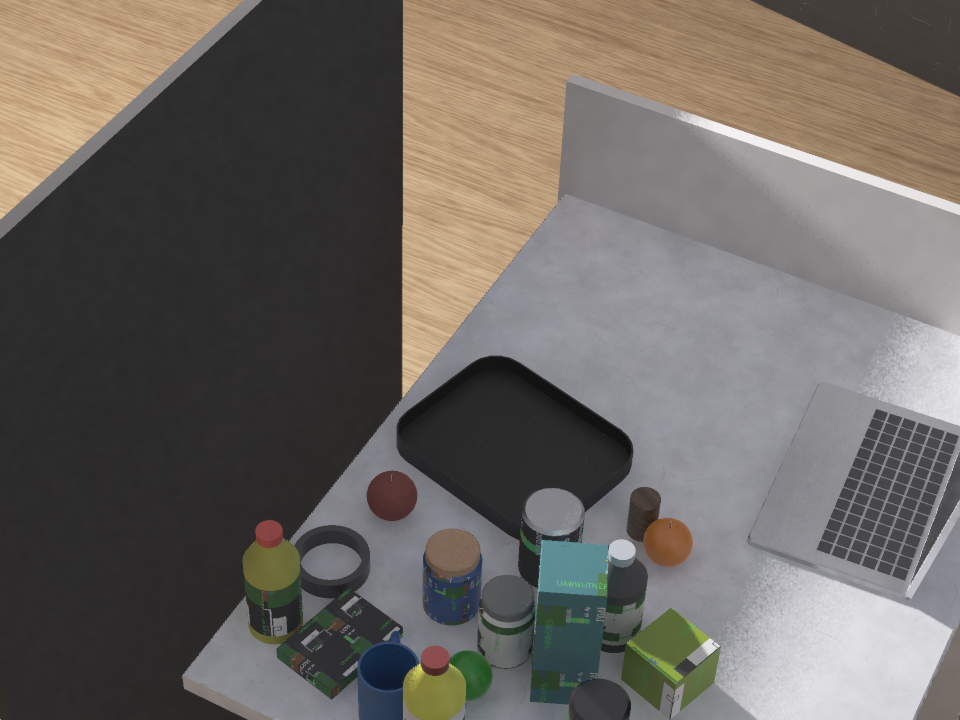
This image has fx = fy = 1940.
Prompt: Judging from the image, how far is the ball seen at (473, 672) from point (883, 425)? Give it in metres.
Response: 0.69m

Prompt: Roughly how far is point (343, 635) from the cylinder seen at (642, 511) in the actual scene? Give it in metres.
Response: 0.39m

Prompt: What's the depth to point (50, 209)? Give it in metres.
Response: 2.16m

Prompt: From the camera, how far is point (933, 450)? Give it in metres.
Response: 2.49m

